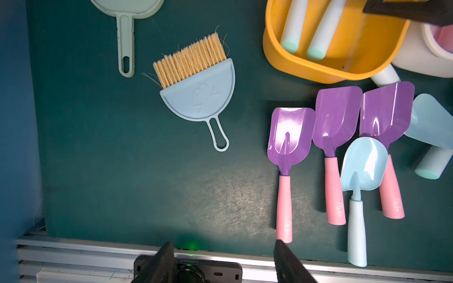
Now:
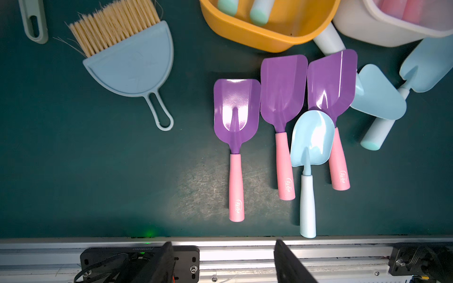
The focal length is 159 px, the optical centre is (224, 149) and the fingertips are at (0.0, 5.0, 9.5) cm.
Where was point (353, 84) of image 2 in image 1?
[408, 113]
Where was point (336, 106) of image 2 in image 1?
[388, 133]
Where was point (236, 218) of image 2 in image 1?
[284, 239]
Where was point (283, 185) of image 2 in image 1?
[334, 209]
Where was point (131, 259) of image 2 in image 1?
[180, 270]
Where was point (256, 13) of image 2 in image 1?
[313, 51]
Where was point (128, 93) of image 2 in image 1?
[192, 118]
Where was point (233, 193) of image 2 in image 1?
[282, 214]
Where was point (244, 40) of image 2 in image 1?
[301, 74]
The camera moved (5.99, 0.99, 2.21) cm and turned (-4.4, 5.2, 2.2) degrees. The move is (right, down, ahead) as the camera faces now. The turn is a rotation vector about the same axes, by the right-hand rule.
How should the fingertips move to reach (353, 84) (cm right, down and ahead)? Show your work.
In image 1: (408, 113)
Lens distortion: small
Corrected for the turn = (408, 113) rotated by (4.4, -5.2, -2.2) degrees = (379, 98)
Disparity in x = 379 - 353 = 26 px
Pixels from centre = 379 - 224 = 155 px
Depth = (focal length * move right - pixels from centre * move ahead) / disparity = (159 * 5.99 - 155 * 2.21) / 26 = (952.41 - 342.55) / 26 = 609.86 / 26 = 23.5 cm
Right of the camera: about 19.2 cm
Down from the camera: about -9.1 cm
Offset = (right, down, depth) - fingertips = (19.2, -9.1, 23.5) - (0.0, 5.0, 9.5) = (19.2, -14.1, 14.0) cm
Between the fingers? no
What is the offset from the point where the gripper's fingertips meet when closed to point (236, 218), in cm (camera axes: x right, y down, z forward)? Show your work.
In image 1: (284, 239)
Lens distortion: small
Corrected for the turn = (284, 239) rotated by (4.4, -5.2, -2.2) degrees = (269, 219)
Disparity in x = 269 - 236 = 33 px
Pixels from centre = 269 - 224 = 45 px
Depth = (focal length * move right - pixels from centre * move ahead) / disparity = (159 * 5.99 - 45 * 2.21) / 33 = (952.41 - 99.45) / 33 = 852.96 / 33 = 25.8 cm
Right of the camera: about 1.9 cm
Down from the camera: about 10.4 cm
Offset = (right, down, depth) - fingertips = (1.9, 10.4, 25.8) - (0.0, 5.0, 9.5) = (1.9, 5.4, 16.3) cm
Between the fingers? no
